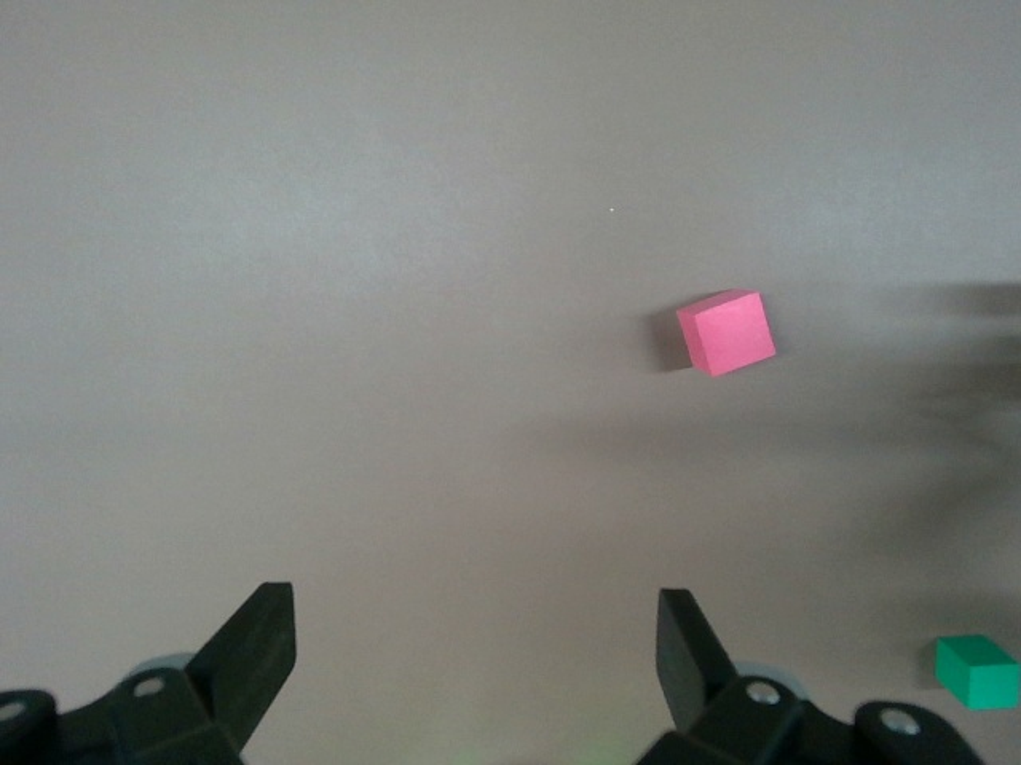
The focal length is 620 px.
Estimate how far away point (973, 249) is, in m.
0.584
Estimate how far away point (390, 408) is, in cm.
61.6
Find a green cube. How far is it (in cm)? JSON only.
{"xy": [977, 670], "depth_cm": 61.8}
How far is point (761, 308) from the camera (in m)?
0.537
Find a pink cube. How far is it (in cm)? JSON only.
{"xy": [725, 327], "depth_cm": 53.9}
